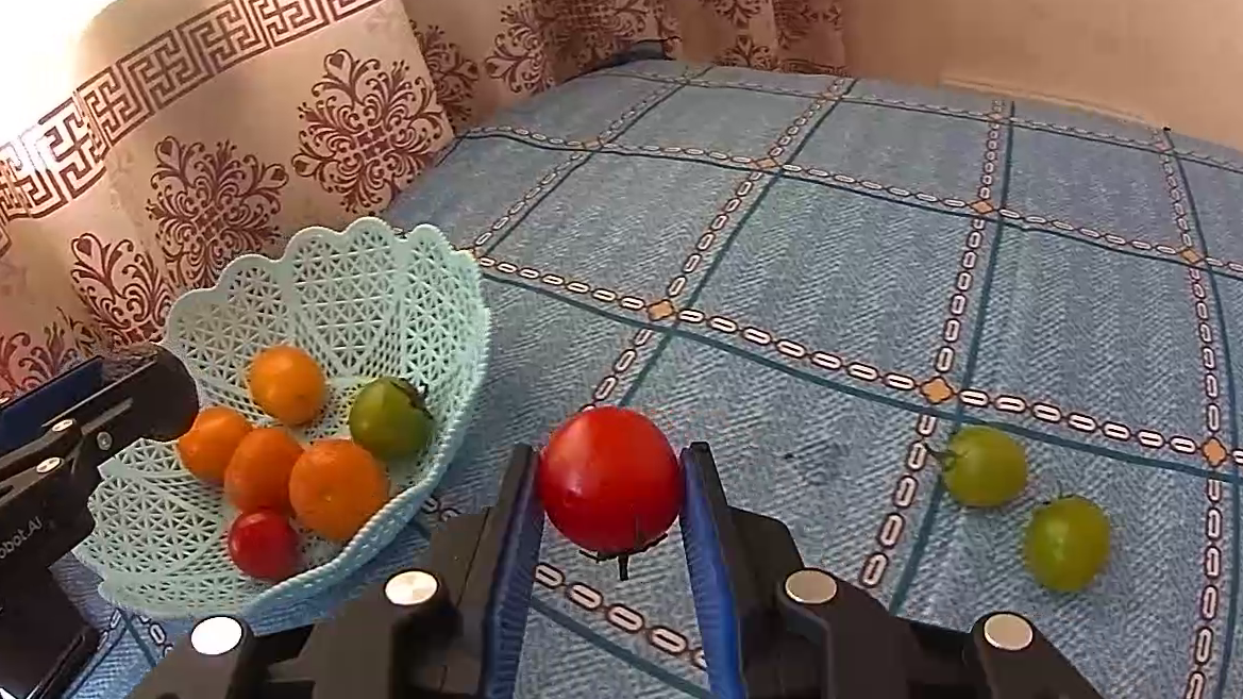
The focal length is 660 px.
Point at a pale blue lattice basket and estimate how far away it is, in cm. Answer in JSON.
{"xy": [378, 302], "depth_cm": 31.6}
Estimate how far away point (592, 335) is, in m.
0.297
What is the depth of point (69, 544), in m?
0.105
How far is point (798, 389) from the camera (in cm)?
24.9
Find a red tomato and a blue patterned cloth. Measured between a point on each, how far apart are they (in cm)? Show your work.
Red tomato: pixel (607, 466), depth ≈ 11.1 cm
Blue patterned cloth: pixel (820, 273), depth ≈ 29.3 cm
Gap across the image ≈ 10.6 cm
Depth gap = 29.3 − 11.1 = 18.2 cm
Distance = √(gap across the image² + depth gap²) = √(10.6² + 18.2²) = 21.1 cm
